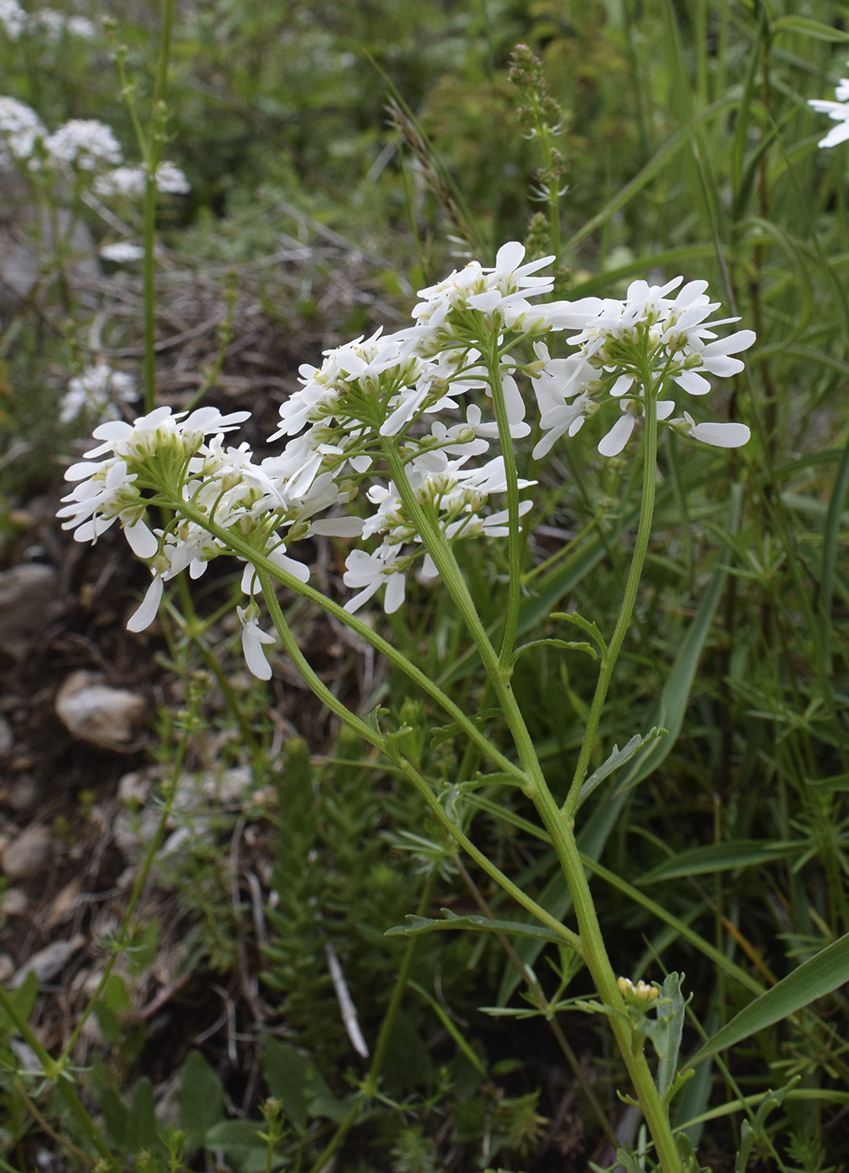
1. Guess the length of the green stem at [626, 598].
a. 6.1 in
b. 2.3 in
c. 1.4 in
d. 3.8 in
b
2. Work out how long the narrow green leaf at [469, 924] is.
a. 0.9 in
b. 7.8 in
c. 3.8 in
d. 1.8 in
a
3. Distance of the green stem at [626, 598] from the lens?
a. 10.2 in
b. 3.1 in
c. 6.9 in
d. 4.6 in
c
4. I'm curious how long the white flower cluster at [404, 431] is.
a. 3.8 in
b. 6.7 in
a
